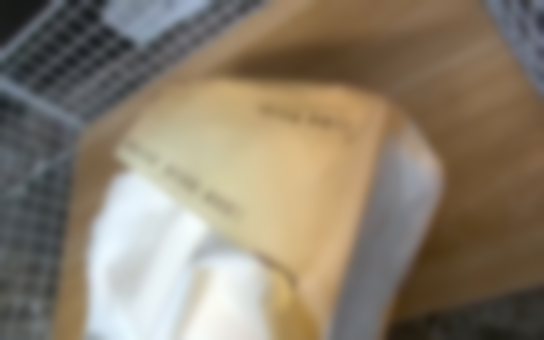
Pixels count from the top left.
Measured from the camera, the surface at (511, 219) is 11.3 cm away.
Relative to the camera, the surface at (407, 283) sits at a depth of 12.4 cm.
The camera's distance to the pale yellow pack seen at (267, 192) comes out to 9.1 cm.
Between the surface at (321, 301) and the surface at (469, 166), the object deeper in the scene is the surface at (469, 166).
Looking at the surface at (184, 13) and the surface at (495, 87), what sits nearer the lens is the surface at (495, 87).
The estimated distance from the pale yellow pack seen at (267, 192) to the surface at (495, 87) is 10.6 cm.
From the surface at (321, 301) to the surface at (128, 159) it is 9.1 cm.
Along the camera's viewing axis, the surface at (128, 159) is 13.1 cm out.
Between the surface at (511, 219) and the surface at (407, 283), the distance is 4.3 cm.
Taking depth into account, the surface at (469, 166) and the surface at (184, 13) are 28.3 cm apart.
